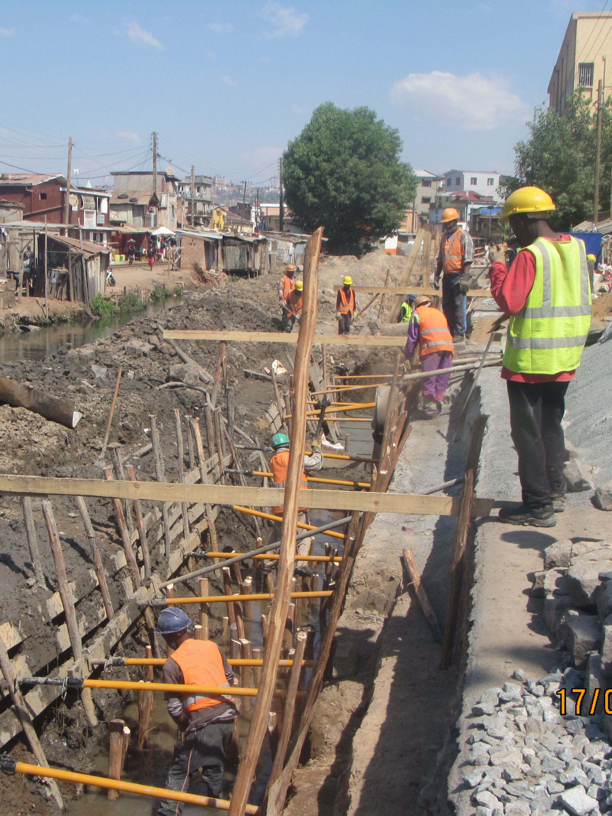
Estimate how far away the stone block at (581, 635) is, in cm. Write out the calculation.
Opposite edges: (577, 613), (577, 667)
True span ≈ 20.0 cm
Span in pixels = 667 - 613 = 54 px
Focal length ≈ 760 px
Depth = focal length · true span / span in pixels = 760 · 20.0 / 54 = 281.5 cm
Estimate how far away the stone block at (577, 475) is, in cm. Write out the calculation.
Opposite edges: (577, 458), (577, 492)
True span ≈ 22.5 cm
Span in pixels = 492 - 458 = 34 px
Depth = focal length · true span / span in pixels = 760 · 22.5 / 34 = 502.9 cm
